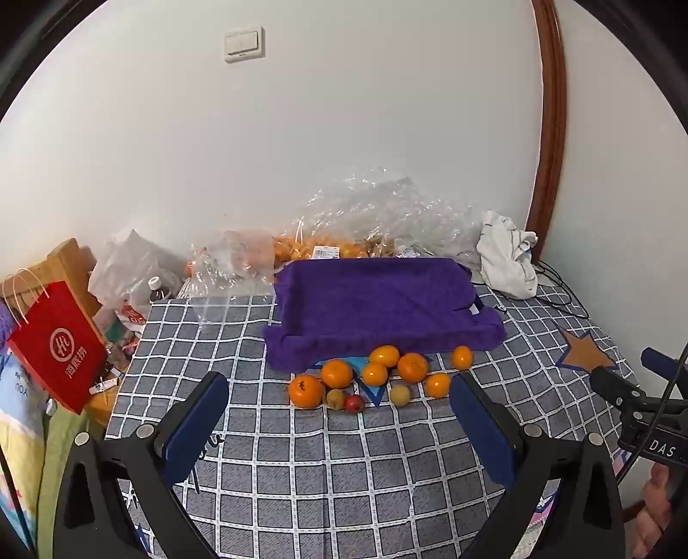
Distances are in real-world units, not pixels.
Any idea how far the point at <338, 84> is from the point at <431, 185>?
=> ~33.5 centimeters
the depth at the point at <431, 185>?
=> Estimated at 59.2 centimeters.
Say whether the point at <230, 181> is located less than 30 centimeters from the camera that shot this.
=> no
